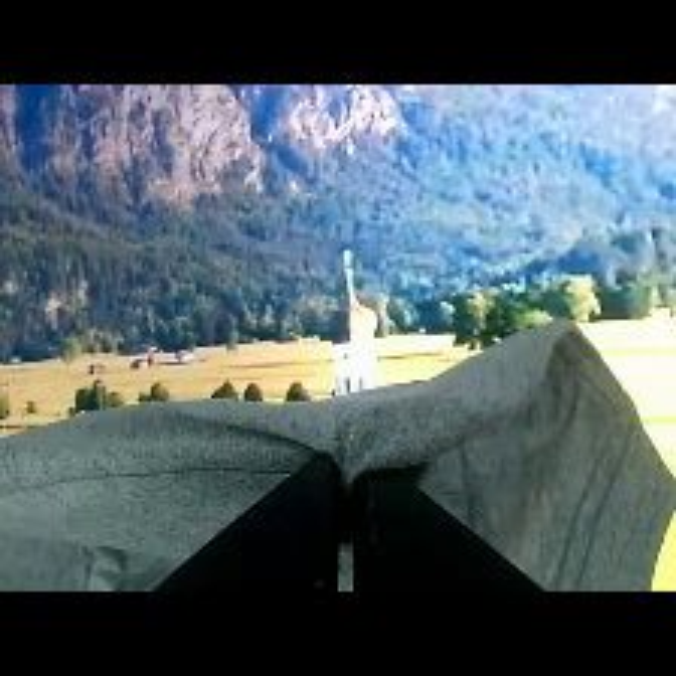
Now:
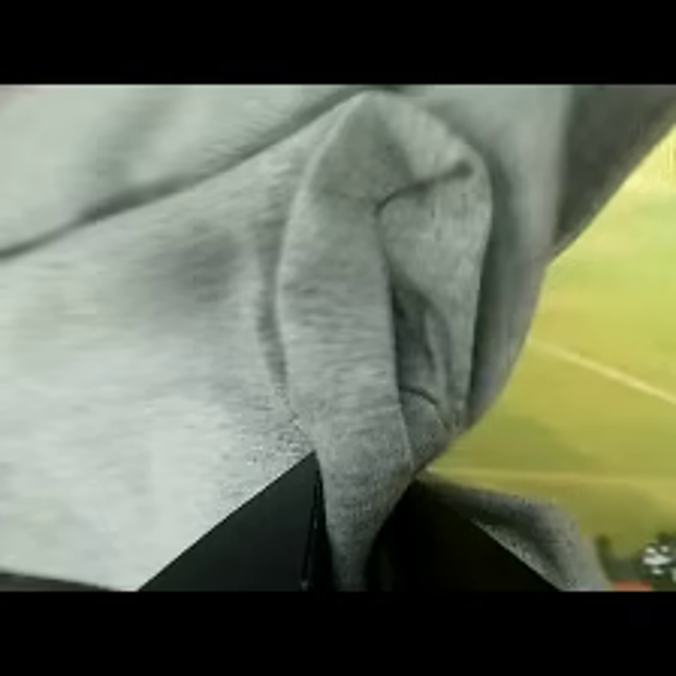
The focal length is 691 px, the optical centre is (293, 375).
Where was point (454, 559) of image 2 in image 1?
on the gripper
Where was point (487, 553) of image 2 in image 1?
on the gripper
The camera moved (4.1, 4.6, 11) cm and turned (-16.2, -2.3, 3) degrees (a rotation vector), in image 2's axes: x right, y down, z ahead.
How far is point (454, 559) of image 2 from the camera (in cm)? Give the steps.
In image 1: it moves with the camera, so can't triangulate
Depth by eye ≈ 11.3 cm
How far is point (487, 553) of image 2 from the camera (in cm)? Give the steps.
In image 1: it moves with the camera, so can't triangulate
Depth by eye ≈ 11.5 cm
